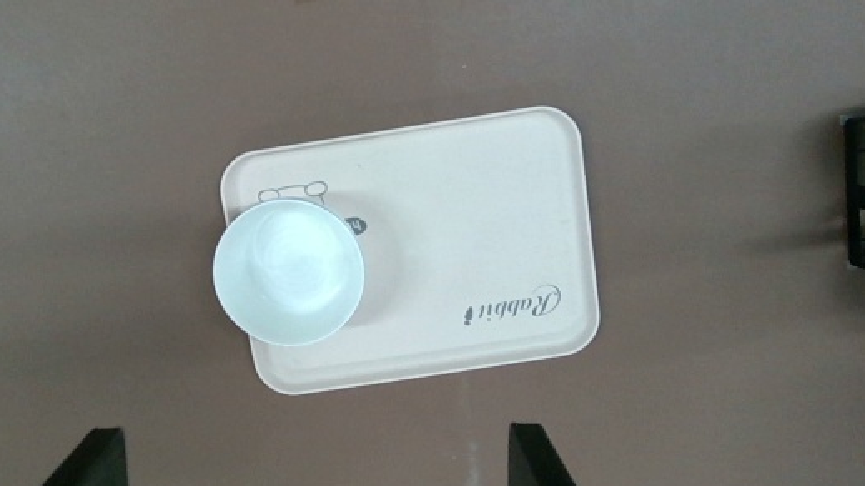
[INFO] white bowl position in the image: (290, 272)
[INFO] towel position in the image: not in view
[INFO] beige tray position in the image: (489, 220)
